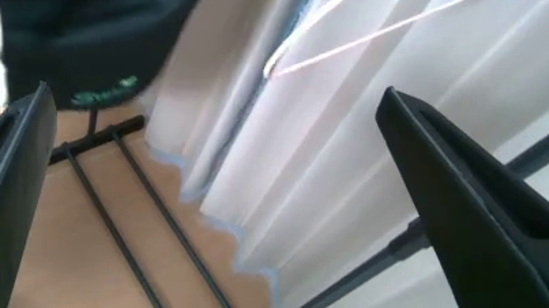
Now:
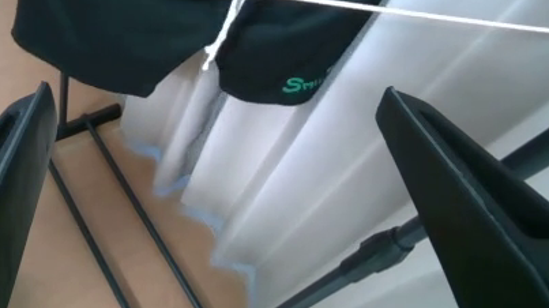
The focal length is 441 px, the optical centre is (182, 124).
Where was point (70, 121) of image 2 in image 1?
[97, 132]
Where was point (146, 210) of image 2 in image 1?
[172, 217]
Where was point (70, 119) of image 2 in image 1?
[97, 130]
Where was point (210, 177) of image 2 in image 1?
[231, 185]
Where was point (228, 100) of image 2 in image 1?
[254, 109]
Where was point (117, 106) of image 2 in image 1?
[141, 118]
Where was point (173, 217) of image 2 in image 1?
[197, 223]
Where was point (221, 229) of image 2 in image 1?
[242, 235]
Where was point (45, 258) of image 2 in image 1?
[79, 263]
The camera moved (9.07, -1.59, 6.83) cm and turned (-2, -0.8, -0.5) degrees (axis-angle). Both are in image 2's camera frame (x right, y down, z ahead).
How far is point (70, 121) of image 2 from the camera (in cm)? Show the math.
Match in image 1: (97, 132)
Lens distortion: small
With the camera's turn undone = (97, 132) rotated by (2, 0.8, 0.5) degrees = (103, 116)
Parallax in x = 103 - 70 = 33 px
Pixels from centre = 103 - 182 = -79 px
Depth = (focal length × move right - pixels from centre × move ahead) / parallax = (441 × 9.07 - (-79) × 6.83) / 33 = (3999.87 - (-539.57)) / 33 = 4539.44 / 33 = 137.6 cm
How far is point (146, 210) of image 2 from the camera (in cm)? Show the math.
Match in image 1: (172, 217)
Lens distortion: small
With the camera's turn undone = (172, 217) rotated by (2, 0.8, 0.5) degrees = (177, 201)
Parallax in x = 177 - 146 = 31 px
Pixels from centre = 177 - 182 = -5 px
Depth = (focal length × move right - pixels from centre × move ahead) / parallax = (441 × 9.07 - (-5) × 6.83) / 31 = (3999.87 - (-34.15)) / 31 = 4034.02 / 31 = 130.1 cm
